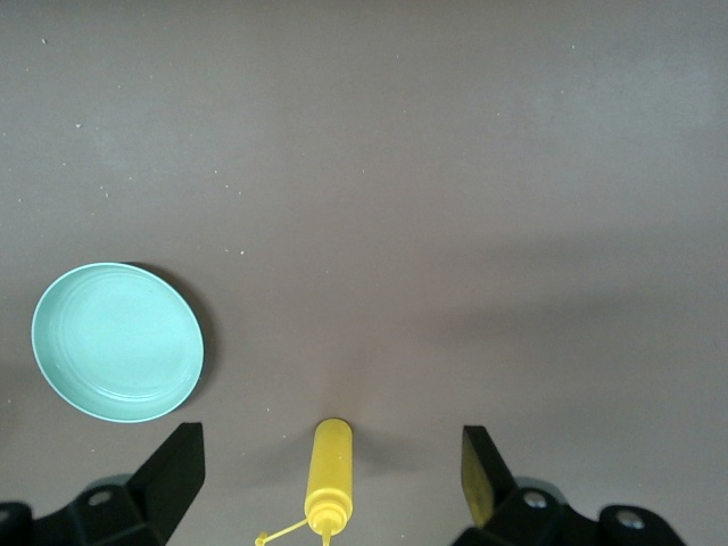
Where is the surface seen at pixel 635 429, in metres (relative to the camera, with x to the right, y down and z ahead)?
(0.350, 0.201, 0.568)

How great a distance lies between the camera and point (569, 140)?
48.9 cm

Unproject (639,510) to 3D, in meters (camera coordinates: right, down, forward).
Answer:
(0.061, 0.053, 0.098)

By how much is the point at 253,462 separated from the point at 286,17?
0.53 metres

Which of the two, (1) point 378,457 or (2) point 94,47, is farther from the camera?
(1) point 378,457

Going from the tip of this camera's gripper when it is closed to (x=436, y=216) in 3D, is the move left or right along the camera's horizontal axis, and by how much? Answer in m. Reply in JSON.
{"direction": "right", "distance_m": 0.090}

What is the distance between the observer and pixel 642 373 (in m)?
0.55

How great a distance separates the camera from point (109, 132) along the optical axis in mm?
483

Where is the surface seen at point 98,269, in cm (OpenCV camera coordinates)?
(-30.7, -0.7, 50.0)

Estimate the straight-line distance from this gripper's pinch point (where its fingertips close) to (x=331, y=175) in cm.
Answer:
37.4

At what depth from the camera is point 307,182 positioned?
497 mm

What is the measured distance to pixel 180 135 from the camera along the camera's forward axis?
0.48m

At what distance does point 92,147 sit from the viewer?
48.7cm

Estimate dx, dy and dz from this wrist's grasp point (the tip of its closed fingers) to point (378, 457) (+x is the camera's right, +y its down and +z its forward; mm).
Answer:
(26, 180, 411)

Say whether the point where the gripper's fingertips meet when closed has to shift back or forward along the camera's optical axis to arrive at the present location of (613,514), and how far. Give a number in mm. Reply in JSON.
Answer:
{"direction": "back", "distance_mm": 66}

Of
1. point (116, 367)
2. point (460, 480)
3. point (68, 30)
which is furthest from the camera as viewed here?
point (460, 480)

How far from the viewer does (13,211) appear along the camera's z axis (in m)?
0.50

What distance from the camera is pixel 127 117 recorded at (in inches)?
18.89

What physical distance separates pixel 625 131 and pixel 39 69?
64.3cm

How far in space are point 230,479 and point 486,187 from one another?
496 mm

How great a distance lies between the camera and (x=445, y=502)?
59.1cm

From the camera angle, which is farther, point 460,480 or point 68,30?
point 460,480

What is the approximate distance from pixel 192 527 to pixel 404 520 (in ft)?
0.95

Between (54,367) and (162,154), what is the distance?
290 millimetres

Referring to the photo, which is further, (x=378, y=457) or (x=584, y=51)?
(x=378, y=457)

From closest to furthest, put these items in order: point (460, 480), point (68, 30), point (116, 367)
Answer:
point (68, 30)
point (116, 367)
point (460, 480)

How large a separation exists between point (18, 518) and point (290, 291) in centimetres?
42.6
